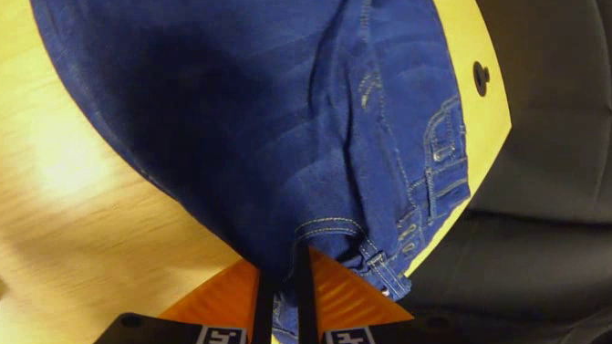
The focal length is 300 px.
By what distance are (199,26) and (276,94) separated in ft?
0.17

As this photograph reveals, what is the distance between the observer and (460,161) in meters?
0.25

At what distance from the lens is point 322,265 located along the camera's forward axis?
0.400 feet

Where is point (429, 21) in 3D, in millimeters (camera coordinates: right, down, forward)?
(114, -144, 209)

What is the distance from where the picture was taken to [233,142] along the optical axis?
0.397 ft

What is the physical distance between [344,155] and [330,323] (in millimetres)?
94

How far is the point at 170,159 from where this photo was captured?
4.25 inches

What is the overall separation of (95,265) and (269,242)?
0.264 feet

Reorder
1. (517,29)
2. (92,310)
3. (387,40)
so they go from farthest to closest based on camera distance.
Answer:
(517,29) → (387,40) → (92,310)

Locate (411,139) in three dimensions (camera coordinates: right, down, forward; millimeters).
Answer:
(74, -24, 192)

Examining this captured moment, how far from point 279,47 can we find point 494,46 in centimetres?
44.5

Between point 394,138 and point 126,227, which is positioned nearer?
point 126,227

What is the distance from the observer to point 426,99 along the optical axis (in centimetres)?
20.4

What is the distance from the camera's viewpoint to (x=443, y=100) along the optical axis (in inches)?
8.69

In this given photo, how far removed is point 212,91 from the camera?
4.50 inches

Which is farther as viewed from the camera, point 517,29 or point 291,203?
point 517,29

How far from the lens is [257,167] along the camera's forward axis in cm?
12.7

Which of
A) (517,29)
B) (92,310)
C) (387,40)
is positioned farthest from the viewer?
(517,29)

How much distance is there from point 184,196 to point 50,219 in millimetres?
65

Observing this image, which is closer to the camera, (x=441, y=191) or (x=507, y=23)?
(x=441, y=191)

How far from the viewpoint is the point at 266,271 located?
0.409 feet

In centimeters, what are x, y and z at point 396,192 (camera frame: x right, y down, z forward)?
(5.7, 1.6, 17.7)
